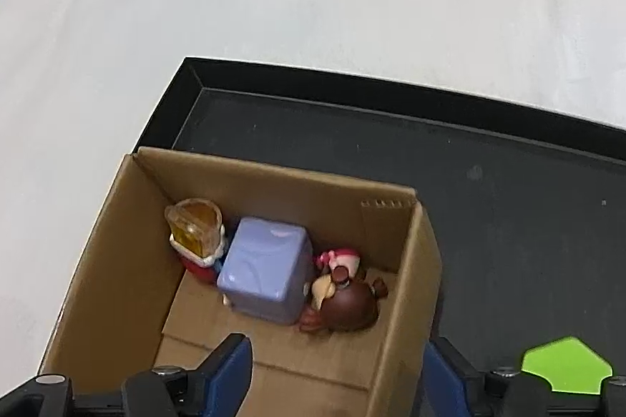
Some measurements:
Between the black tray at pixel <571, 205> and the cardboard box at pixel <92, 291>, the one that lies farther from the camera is the black tray.
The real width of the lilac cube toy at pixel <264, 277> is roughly 5 centimeters.
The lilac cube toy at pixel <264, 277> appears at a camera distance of 28 centimeters.
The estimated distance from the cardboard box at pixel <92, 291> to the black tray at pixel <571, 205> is 29 centimeters.
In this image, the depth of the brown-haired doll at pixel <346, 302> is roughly 28 centimeters.
